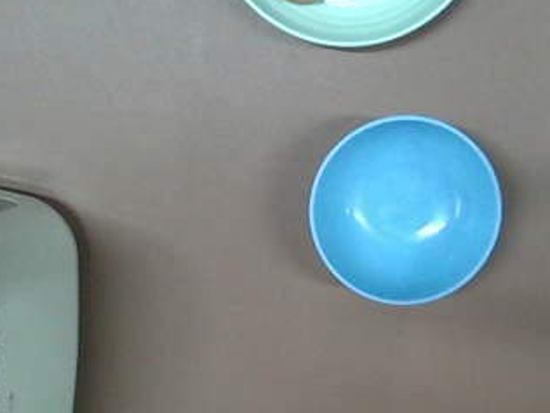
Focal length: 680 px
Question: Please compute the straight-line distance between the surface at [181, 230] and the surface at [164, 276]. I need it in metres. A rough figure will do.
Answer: 0.04 metres.

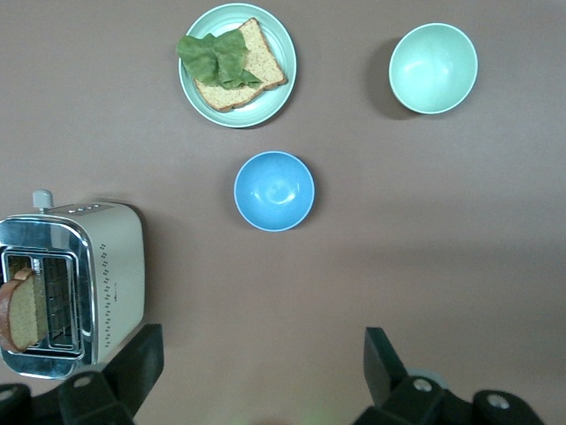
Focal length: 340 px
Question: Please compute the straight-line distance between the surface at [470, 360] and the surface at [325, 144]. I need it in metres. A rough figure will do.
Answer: 0.50 metres.

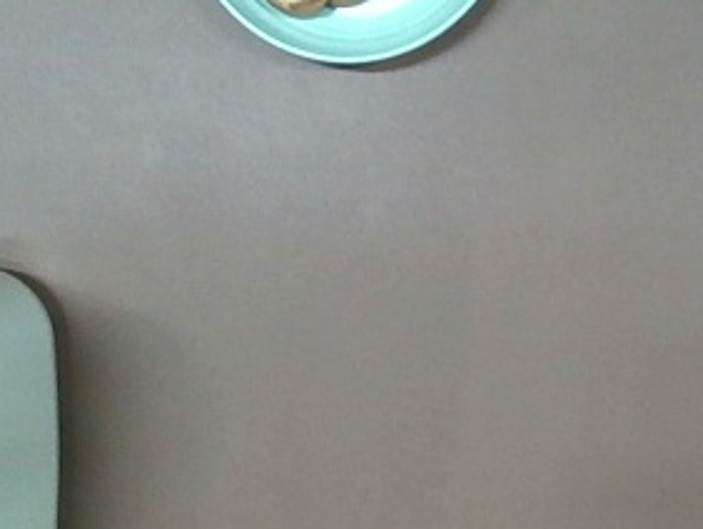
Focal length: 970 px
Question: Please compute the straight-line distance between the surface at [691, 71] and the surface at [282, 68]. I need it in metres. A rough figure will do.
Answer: 0.25 metres.

